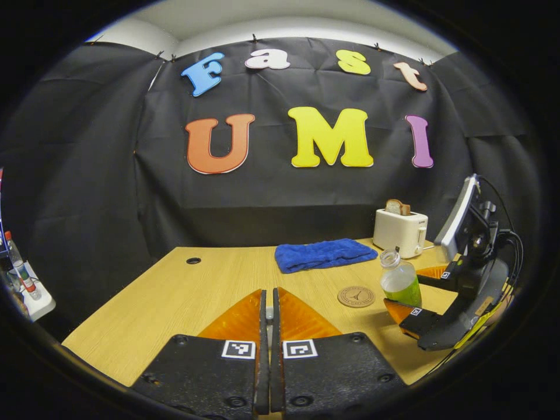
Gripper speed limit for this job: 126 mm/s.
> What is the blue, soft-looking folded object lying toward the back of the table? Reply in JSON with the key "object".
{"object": "towel"}
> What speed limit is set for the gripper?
126 mm/s
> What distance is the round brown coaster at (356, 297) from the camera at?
34 centimetres or so.
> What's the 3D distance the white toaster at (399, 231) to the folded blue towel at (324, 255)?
Around 26 centimetres, point to point.
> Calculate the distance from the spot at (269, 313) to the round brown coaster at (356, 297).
I get 33 centimetres.
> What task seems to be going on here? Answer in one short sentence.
A second gripper on the right seems to be handling a bottle with green contents, perhaps to put it on the coaster.
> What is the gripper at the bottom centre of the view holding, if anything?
Nothing, it's empty.
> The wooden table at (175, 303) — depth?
It's about 32 centimetres away.
